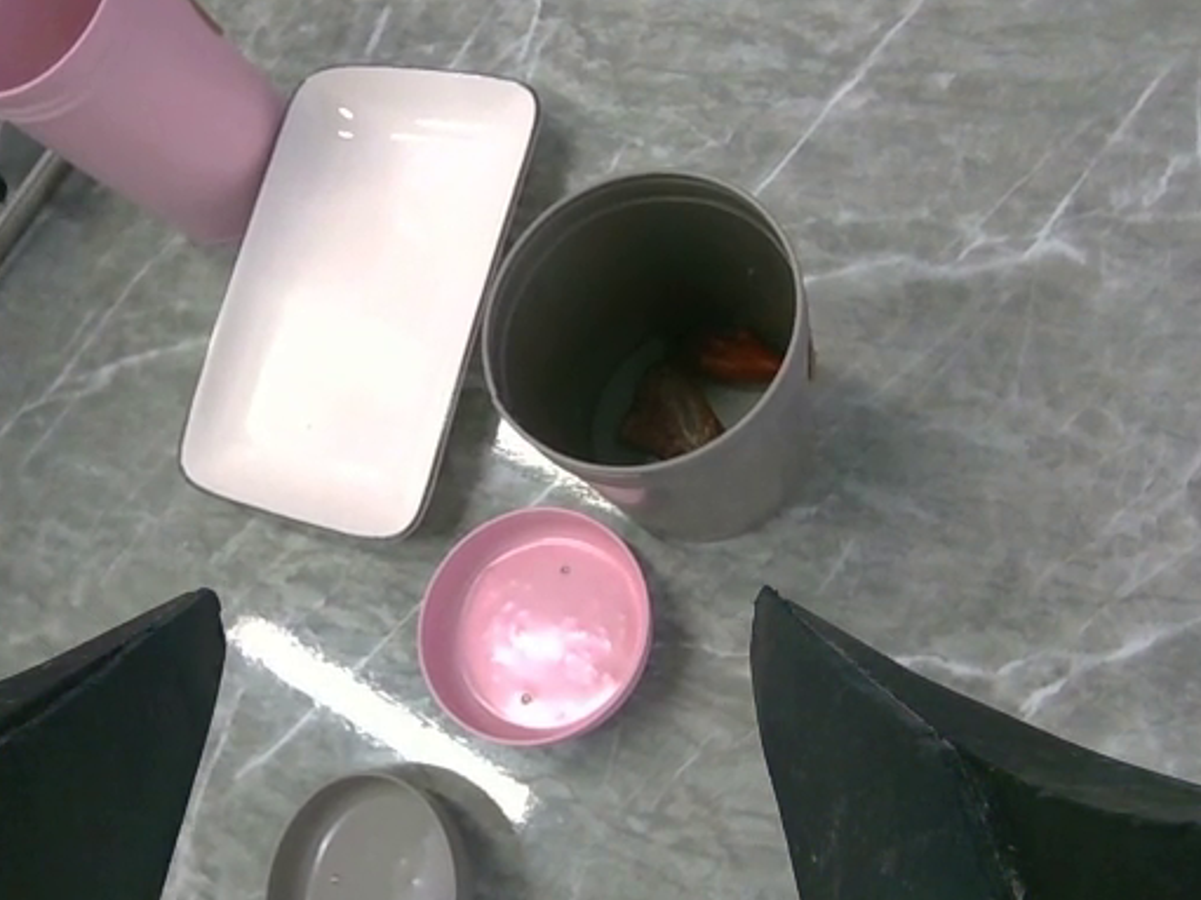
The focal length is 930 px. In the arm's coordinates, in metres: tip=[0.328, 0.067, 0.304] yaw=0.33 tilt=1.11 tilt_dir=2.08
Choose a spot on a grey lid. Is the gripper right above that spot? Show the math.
Grey lid: pixel (367, 891)
Spot straight below the gripper: (722, 666)
Error right in the image ≈ -0.174 m
Error up in the image ≈ -0.109 m
Image right, in the arm's axes = (cos(yaw), sin(yaw)) = (cos(0.33), sin(0.33)) = (0.946, 0.324)
Image up, in the arm's axes = (-sin(yaw), cos(yaw)) = (-0.324, 0.946)
Move = error right × image right + error up × image up = -0.174 × (0.946, 0.324) + (-0.109) × (-0.324, 0.946) = (-0.129, -0.159) m
Target = tip + move = (0.328, 0.067) + (-0.129, -0.159) = (0.199, -0.092) m
Length of the move = √((-0.129)² + (-0.159)²) = 0.205 m
Lined up (within 0.02 m)? 0.205 ≥ 0.02, so no
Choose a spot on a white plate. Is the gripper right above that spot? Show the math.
White plate: pixel (325, 393)
Spot straight below the gripper: (722, 666)
Error right in the image ≈ -0.204 m
Error up in the image ≈ 0.146 m
Image right, in the arm's axes = (cos(yaw), sin(yaw)) = (cos(0.33), sin(0.33)) = (0.946, 0.324)
Image up, in the arm's axes = (-sin(yaw), cos(yaw)) = (-0.324, 0.946)
Move = error right × image right + error up × image up = -0.204 × (0.946, 0.324) + 0.146 × (-0.324, 0.946) = (-0.240, 0.072) m
Target = tip + move = (0.328, 0.067) + (-0.240, 0.072) = (0.088, 0.139) m
Length of the move = √((-0.240)² + 0.072²) = 0.251 m
Lined up (within 0.02 m)? 0.251 ≥ 0.02, so no
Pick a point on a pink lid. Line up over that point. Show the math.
Pink lid: pixel (534, 628)
Spot straight below the gripper: (722, 666)
Error right in the image ≈ -0.087 m
Error up in the image ≈ 0.018 m
Image right, in the arm's axes = (cos(yaw), sin(yaw)) = (cos(0.33), sin(0.33)) = (0.946, 0.324)
Image up, in the arm's axes = (-sin(yaw), cos(yaw)) = (-0.324, 0.946)
Move = error right × image right + error up × image up = -0.087 × (0.946, 0.324) + 0.018 × (-0.324, 0.946) = (-0.088, -0.011) m
Target = tip + move = (0.328, 0.067) + (-0.088, -0.011) = (0.240, 0.056) m
Length of the move = √((-0.088)² + (-0.011)²) = 0.089 m
Lined up before moving (within 0.02 m)? 0.089 ≥ 0.02, so no
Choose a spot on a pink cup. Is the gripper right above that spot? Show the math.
Pink cup: pixel (85, 48)
Spot straight below the gripper: (722, 666)
Error right in the image ≈ -0.248 m
Error up in the image ≈ 0.268 m
Image right, in the arm's axes = (cos(yaw), sin(yaw)) = (cos(0.33), sin(0.33)) = (0.946, 0.324)
Image up, in the arm's axes = (-sin(yaw), cos(yaw)) = (-0.324, 0.946)
Move = error right × image right + error up × image up = -0.248 × (0.946, 0.324) + 0.268 × (-0.324, 0.946) = (-0.321, 0.173) m
Target = tip + move = (0.328, 0.067) + (-0.321, 0.173) = (0.007, 0.240) m
Length of the move = √((-0.321)² + 0.173²) = 0.365 m
Lined up (within 0.02 m)? 0.365 ≥ 0.02, so no
